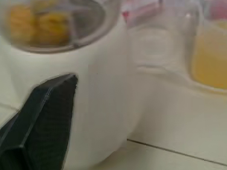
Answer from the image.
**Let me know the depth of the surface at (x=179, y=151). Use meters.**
0.273 meters

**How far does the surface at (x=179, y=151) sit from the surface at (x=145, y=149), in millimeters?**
38 millimeters

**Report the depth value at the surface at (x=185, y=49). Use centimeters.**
37.2 centimeters

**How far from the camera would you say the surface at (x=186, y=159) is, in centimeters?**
26.6 centimeters

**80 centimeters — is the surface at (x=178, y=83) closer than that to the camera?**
yes

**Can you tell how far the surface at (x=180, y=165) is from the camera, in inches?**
10.3 inches

